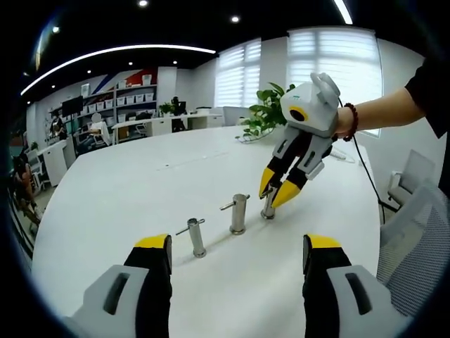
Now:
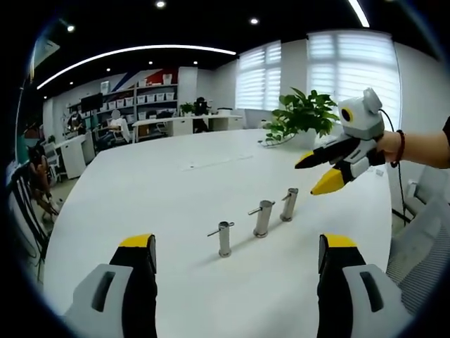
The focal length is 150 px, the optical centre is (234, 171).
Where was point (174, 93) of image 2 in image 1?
[154, 93]
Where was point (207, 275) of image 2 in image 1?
[183, 277]
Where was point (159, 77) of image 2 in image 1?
[138, 77]
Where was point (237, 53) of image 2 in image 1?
[216, 52]
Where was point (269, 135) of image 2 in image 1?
[247, 130]
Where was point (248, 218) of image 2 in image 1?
[223, 214]
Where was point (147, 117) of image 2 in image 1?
[126, 119]
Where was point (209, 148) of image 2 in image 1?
[186, 147]
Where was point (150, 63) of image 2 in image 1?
[130, 63]
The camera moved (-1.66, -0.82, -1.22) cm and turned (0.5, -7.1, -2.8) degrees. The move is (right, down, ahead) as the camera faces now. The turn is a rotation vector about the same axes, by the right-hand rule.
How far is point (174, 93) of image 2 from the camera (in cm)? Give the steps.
Same point in image 1: (154, 93)
Lens distortion: too large to triangulate
Depth by eye ≈ 436.3 cm
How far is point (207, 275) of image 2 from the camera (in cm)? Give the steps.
Same point in image 1: (183, 277)
Lens distortion: too large to triangulate
Depth by eye ≈ 16.4 cm
